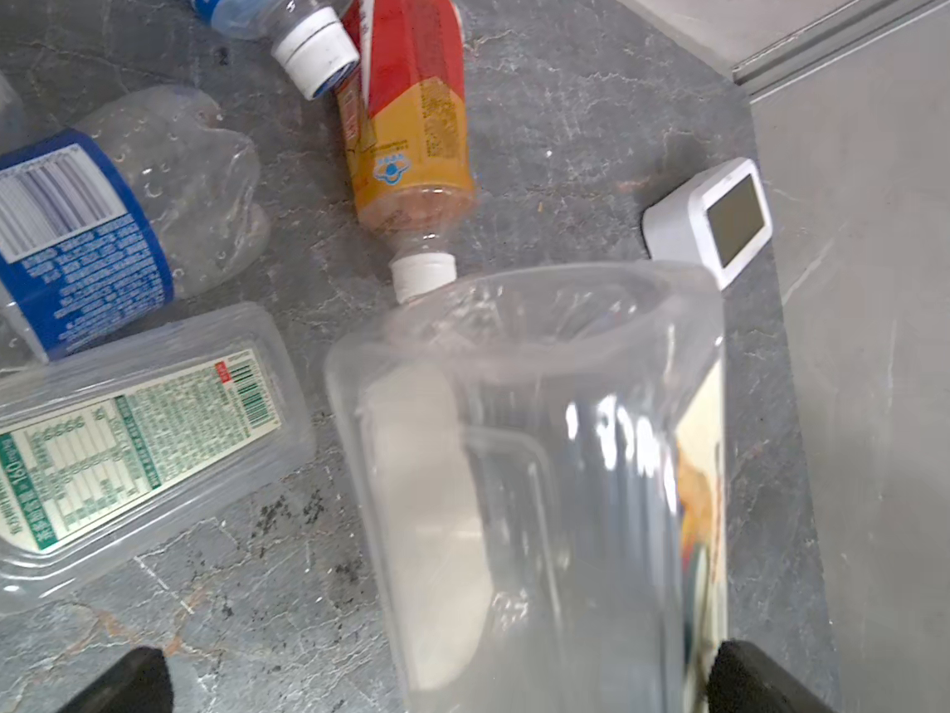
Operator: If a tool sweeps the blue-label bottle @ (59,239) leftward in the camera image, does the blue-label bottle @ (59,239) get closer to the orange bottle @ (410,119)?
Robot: No.
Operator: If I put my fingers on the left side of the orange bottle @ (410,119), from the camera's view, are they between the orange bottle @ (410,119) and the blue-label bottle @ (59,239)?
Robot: Yes.
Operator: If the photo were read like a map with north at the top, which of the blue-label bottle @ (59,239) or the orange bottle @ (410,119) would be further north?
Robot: The orange bottle.
